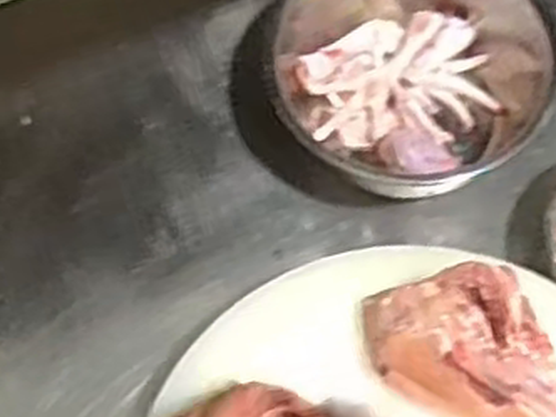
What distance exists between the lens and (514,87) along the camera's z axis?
2.576ft

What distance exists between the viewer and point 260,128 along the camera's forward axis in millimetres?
795

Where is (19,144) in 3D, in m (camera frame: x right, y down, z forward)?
(-0.206, -0.050, 0.809)

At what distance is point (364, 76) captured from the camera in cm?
79.8

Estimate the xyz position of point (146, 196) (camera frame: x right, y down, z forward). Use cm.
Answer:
(-10.3, -0.8, 78.6)

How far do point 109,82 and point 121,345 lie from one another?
229 mm

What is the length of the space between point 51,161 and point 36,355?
16.1 centimetres

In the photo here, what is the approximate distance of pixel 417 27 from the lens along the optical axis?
2.634 ft

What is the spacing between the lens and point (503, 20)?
0.788 m

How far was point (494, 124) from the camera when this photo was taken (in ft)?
2.619

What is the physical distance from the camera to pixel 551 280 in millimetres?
677

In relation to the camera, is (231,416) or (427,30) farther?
(427,30)

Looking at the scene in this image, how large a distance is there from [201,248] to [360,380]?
0.181m

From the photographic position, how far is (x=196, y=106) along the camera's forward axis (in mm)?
825

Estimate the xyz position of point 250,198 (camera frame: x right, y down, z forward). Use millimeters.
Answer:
(-21, -7, 787)

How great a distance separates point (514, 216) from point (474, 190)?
4.5cm

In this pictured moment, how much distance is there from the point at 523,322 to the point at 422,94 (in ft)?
0.780

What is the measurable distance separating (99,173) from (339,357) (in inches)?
10.12

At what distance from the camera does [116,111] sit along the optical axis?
32.44 inches
